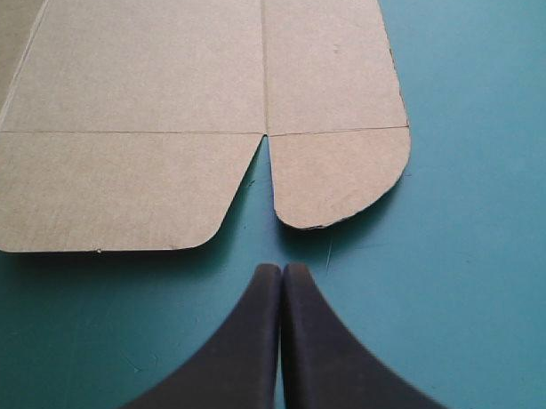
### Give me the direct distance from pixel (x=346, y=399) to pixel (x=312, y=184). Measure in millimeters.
Around 211 mm.

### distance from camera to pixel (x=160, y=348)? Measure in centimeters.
Looks like 23.7 cm.

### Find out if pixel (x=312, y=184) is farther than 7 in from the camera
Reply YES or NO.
YES.

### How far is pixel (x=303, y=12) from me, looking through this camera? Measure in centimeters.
The depth is 36.4 cm.

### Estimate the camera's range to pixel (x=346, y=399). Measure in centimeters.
Estimated at 6.4 cm.

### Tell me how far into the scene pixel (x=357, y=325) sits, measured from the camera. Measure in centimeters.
23.8 cm from the camera.

